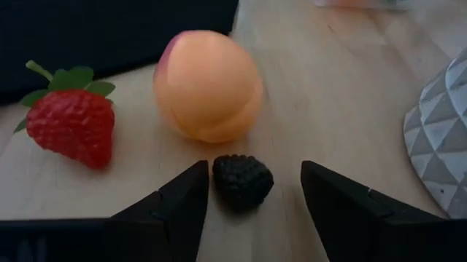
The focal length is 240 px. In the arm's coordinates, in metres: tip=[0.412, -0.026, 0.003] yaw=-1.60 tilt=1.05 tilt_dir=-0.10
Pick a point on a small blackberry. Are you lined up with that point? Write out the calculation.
Small blackberry: at (242, 180)
Spot straight below the gripper: (256, 174)
Gap right in the picture ~ -0.009 m
Gap up in the picture ~ -0.010 m
Picture right, in the arm's axes = (cos(yaw), sin(yaw)) = (cos(-1.60), sin(-1.60)) = (-0.029, -1.000)
Picture up, in the arm's axes = (-sin(yaw), cos(yaw)) = (1.000, -0.029)
Move = gap right * picture right + gap up * picture up = -0.009 * (-0.029, -1.000) + (-0.010) * (1.000, -0.029) = (-0.010, 0.009) m
Goal = tip + move = (0.412, -0.026) + (-0.010, 0.009) = (0.402, -0.017) m
Length of the move = sqrt((-0.010)**2 + 0.009**2) = 0.013 m
Lined up (within 0.02 m)? 0.013 < 0.02, so yes
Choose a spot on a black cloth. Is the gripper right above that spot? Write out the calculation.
Black cloth: at (110, 30)
Spot straight below the gripper: (256, 174)
Gap right in the picture ~ -0.098 m
Gap up in the picture ~ 0.105 m
Picture right, in the arm's axes = (cos(yaw), sin(yaw)) = (cos(-1.60), sin(-1.60)) = (-0.029, -1.000)
Picture up, in the arm's axes = (-sin(yaw), cos(yaw)) = (1.000, -0.029)
Move = gap right * picture right + gap up * picture up = -0.098 * (-0.029, -1.000) + 0.105 * (1.000, -0.029) = (0.108, 0.095) m
Goal = tip + move = (0.412, -0.026) + (0.108, 0.095) = (0.520, 0.069) m
Length of the move = sqrt(0.108**2 + 0.095**2) = 0.144 m
Lined up (within 0.02 m)? 0.144 >= 0.02, so no
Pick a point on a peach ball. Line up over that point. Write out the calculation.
Peach ball: at (208, 84)
Spot straight below the gripper: (256, 174)
Gap right in the picture ~ -0.025 m
Gap up in the picture ~ 0.017 m
Picture right, in the arm's axes = (cos(yaw), sin(yaw)) = (cos(-1.60), sin(-1.60)) = (-0.029, -1.000)
Picture up, in the arm's axes = (-sin(yaw), cos(yaw)) = (1.000, -0.029)
Move = gap right * picture right + gap up * picture up = -0.025 * (-0.029, -1.000) + 0.017 * (1.000, -0.029) = (0.018, 0.025) m
Goal = tip + move = (0.412, -0.026) + (0.018, 0.025) = (0.430, -0.001) m
Length of the move = sqrt(0.018**2 + 0.025**2) = 0.031 m
Lined up before moving (within 0.02 m)? 0.031 >= 0.02, so no
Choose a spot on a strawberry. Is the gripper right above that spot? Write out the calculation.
Strawberry: at (70, 126)
Spot straight below the gripper: (256, 174)
Gap right in the picture ~ -0.078 m
Gap up in the picture ~ 0.007 m
Picture right, in the arm's axes = (cos(yaw), sin(yaw)) = (cos(-1.60), sin(-1.60)) = (-0.029, -1.000)
Picture up, in the arm's axes = (-sin(yaw), cos(yaw)) = (1.000, -0.029)
Move = gap right * picture right + gap up * picture up = -0.078 * (-0.029, -1.000) + 0.007 * (1.000, -0.029) = (0.009, 0.078) m
Goal = tip + move = (0.412, -0.026) + (0.009, 0.078) = (0.421, 0.052) m
Length of the move = sqrt(0.009**2 + 0.078**2) = 0.079 m
Lined up (within 0.02 m)? 0.079 >= 0.02, so no
